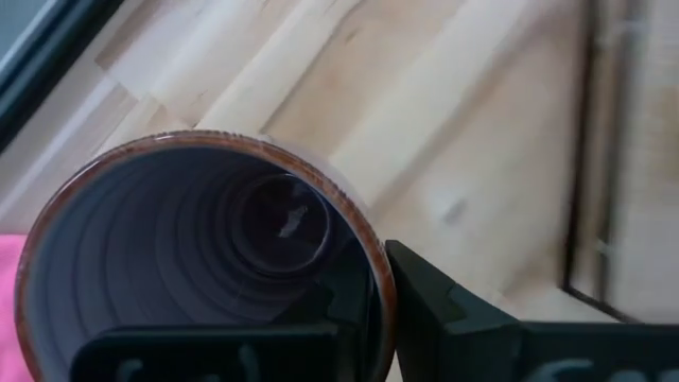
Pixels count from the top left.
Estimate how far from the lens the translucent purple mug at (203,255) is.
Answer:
0.134 meters
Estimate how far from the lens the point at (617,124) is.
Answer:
0.239 meters
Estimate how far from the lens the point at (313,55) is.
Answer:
0.249 meters
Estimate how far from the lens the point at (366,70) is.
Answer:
0.248 meters
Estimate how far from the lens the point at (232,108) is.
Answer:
0.253 meters
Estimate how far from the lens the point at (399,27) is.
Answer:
0.246 meters
